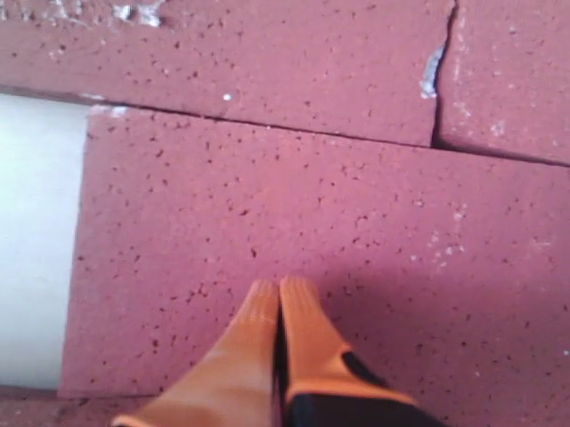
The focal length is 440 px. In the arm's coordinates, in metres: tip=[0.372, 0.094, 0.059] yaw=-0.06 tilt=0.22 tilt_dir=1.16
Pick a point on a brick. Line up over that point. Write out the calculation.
Brick: at (434, 249)
Going straight down, the gripper lands at: (274, 276)
Gap right in the image ~ 0.056 m
Gap up in the image ~ 0.008 m
Image right, in the arm's axes = (cos(yaw), sin(yaw)) = (cos(-0.06), sin(-0.06)) = (0.998, -0.060)
Image up, in the arm's axes = (-sin(yaw), cos(yaw)) = (0.060, 0.998)
Move = gap right * image right + gap up * image up = 0.056 * (0.998, -0.060) + 0.008 * (0.060, 0.998) = (0.056, 0.005) m
New position = tip + move = (0.372, 0.094) + (0.056, 0.005) = (0.428, 0.099) m
Distance to move = sqrt(0.056**2 + 0.005**2) = 0.056 m
Lined up before the move (within 0.02 m)? 0.056 >= 0.02, so no
